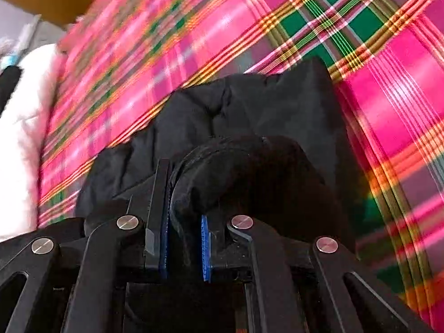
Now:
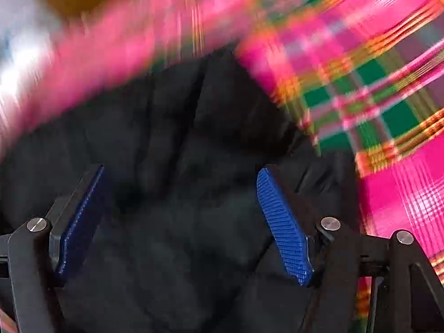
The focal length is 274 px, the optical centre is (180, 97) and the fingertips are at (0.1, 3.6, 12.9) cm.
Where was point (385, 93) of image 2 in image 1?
[350, 5]
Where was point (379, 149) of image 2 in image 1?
[353, 53]
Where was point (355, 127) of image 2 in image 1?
[329, 39]
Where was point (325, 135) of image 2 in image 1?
[306, 51]
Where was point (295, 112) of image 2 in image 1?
[277, 39]
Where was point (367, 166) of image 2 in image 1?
[346, 69]
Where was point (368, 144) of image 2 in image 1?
[343, 51]
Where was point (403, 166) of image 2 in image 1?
[376, 62]
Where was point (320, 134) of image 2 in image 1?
[302, 51]
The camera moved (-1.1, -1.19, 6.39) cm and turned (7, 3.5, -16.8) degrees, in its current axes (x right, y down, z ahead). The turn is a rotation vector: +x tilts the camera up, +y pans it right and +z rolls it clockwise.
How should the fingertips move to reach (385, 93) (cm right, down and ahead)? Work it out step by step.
Same point in image 1: (350, 5)
Lens distortion: too large to triangulate
Estimated depth ≈ 23.7 cm
Right of the camera ≈ 22.4 cm
Down from the camera ≈ -0.4 cm
Offset = (right, down, depth) - fingertips = (22.4, -0.4, 23.7) - (0.1, 3.6, 12.9) = (22.3, -4.0, 10.8) cm
Between the fingers? no
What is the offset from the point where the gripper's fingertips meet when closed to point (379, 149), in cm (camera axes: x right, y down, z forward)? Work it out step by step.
Same point in image 1: (353, 53)
Lens distortion: too large to triangulate
Estimated depth ≈ 21.2 cm
Right of the camera ≈ 19.4 cm
Down from the camera ≈ 5.1 cm
Offset = (right, down, depth) - fingertips = (19.4, 5.1, 21.2) - (0.1, 3.6, 12.9) = (19.3, 1.5, 8.3) cm
Between the fingers? no
